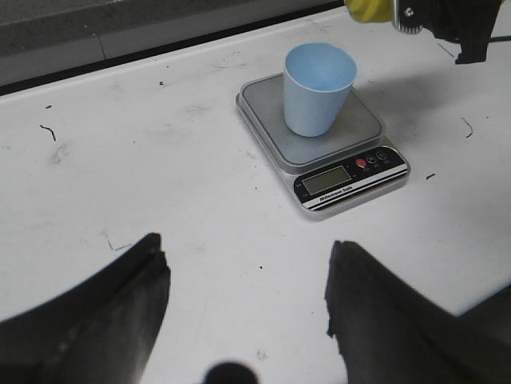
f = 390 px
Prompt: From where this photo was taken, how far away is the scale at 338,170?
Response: 44.8 centimeters

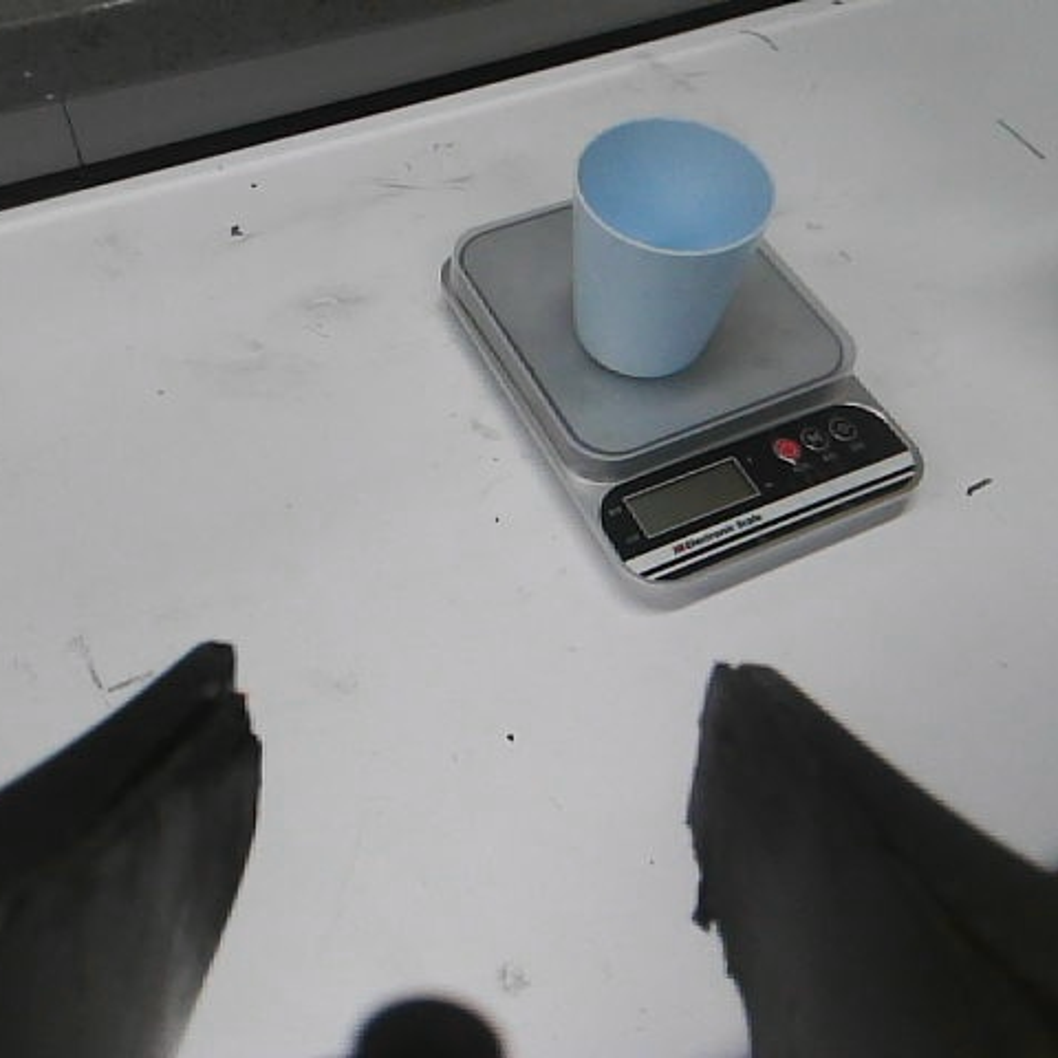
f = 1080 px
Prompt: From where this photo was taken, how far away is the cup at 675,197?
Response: 44.3 centimeters

